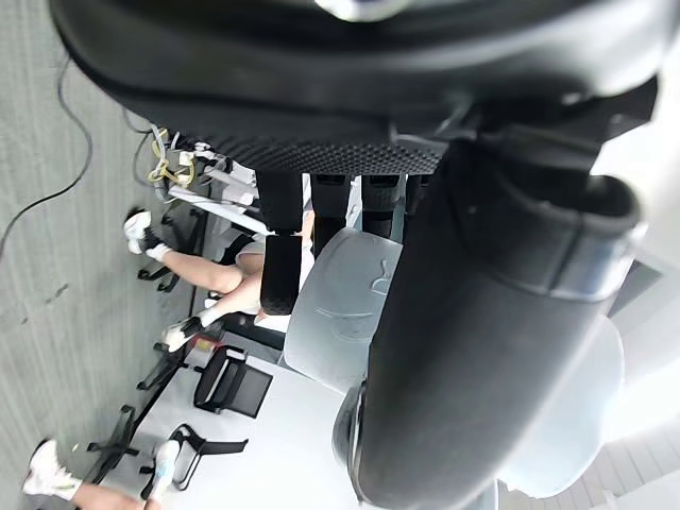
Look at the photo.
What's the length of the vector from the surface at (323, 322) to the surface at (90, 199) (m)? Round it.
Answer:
About 1.51 metres, straight-line.
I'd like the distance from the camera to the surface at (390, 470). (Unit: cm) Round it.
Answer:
I'd estimate 7 centimetres.
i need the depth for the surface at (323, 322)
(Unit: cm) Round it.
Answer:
I'd estimate 12 centimetres.
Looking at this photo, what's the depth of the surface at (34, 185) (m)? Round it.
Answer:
The camera is 0.95 metres from the surface at (34, 185).
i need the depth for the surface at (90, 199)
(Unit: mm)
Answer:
That's 1205 millimetres.
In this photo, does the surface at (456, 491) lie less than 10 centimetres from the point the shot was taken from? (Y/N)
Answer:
Y
